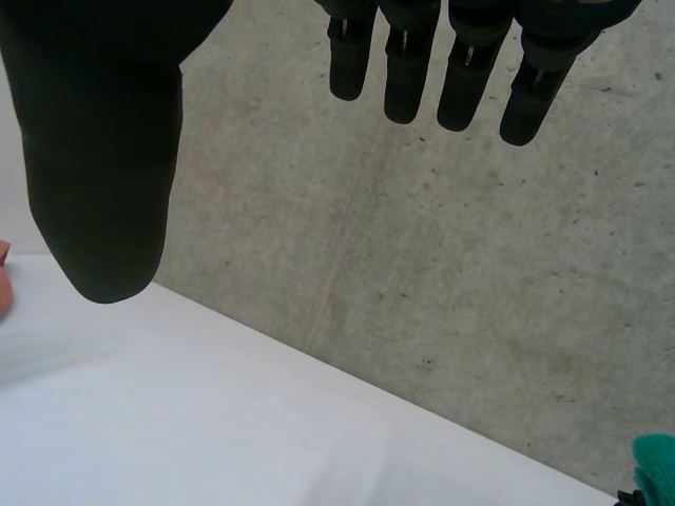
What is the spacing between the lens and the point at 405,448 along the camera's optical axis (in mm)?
554

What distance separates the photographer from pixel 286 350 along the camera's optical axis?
751mm

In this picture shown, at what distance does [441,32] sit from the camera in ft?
2.223

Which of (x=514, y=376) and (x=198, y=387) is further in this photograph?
(x=514, y=376)

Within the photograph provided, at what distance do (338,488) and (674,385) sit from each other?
20.03 inches

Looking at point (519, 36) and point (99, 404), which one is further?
point (519, 36)

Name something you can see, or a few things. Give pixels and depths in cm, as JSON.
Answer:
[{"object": "cloth", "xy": [656, 464], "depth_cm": 33.4}]

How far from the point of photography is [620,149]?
601mm

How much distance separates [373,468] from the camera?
1.592ft

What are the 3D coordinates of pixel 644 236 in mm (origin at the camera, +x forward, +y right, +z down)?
(594, 449, -19)

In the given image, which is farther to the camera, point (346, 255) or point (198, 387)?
point (346, 255)

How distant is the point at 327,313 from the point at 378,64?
1.462ft

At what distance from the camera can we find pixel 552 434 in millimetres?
639

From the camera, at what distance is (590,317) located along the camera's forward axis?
2.031 feet

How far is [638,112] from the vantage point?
0.593 m

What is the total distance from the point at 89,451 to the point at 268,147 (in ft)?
1.862

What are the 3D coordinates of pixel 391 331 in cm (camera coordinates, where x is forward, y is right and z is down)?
(71.7, 10.0, 14.1)

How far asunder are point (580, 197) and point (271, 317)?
0.559 m
